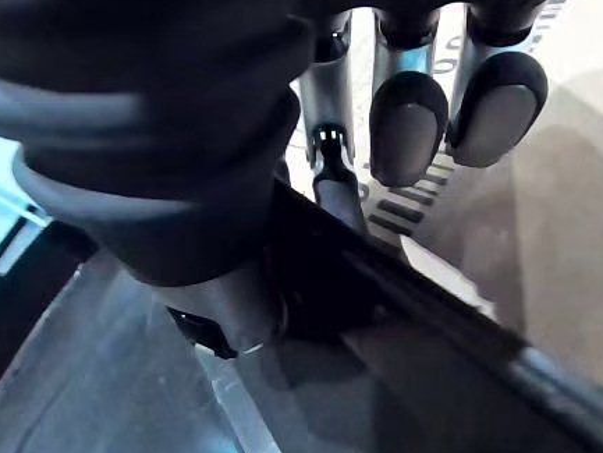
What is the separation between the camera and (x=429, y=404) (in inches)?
3.71

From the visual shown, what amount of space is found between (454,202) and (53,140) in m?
0.114

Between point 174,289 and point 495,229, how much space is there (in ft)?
0.308

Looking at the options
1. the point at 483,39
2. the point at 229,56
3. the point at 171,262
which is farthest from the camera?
the point at 483,39

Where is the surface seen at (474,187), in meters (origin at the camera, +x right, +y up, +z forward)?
(0.057, 0.013, 0.134)

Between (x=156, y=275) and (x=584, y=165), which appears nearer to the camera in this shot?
(x=156, y=275)

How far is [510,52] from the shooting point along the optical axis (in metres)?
0.095

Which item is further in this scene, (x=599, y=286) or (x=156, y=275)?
(x=599, y=286)

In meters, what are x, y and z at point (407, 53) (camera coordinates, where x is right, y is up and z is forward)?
(0.026, 0.043, 0.103)

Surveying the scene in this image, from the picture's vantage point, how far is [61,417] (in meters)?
0.219

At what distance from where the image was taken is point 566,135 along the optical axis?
123 millimetres

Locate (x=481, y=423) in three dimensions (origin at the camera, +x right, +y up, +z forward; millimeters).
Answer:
(39, -43, 88)

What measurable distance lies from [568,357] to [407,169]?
0.206 feet

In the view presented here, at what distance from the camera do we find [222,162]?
6.1 cm

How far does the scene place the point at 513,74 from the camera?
9.6 centimetres

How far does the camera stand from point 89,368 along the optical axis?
0.232 metres

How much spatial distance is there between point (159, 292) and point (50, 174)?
2.5 centimetres

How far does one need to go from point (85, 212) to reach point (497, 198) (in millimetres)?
111

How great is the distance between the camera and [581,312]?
101 millimetres

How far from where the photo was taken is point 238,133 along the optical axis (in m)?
0.059

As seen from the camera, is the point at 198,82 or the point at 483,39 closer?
the point at 198,82

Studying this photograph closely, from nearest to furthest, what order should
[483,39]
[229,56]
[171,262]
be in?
[229,56]
[171,262]
[483,39]

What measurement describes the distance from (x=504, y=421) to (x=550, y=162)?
0.078m
